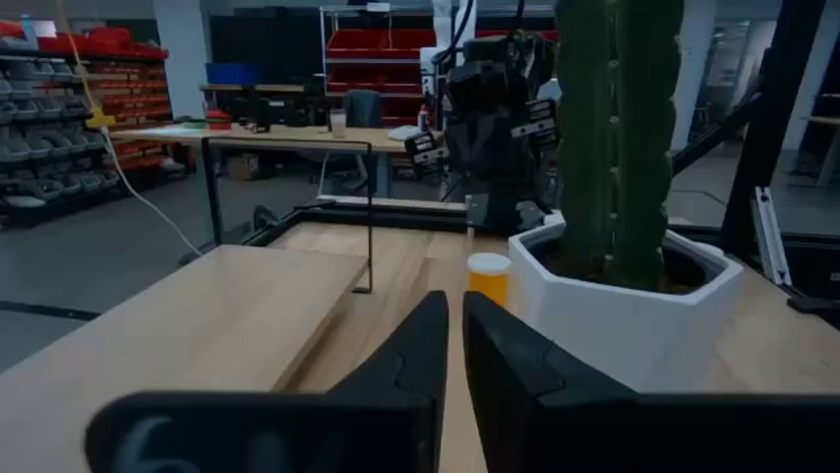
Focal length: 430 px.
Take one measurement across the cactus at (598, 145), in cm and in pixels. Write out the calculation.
True size ≈ 6.1 cm
Opposite edges: (561, 145), (668, 145)
Size in the image = 668 - 561 = 107 px
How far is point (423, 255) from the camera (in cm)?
63.7
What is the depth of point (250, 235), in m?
0.65
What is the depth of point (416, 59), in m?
4.53
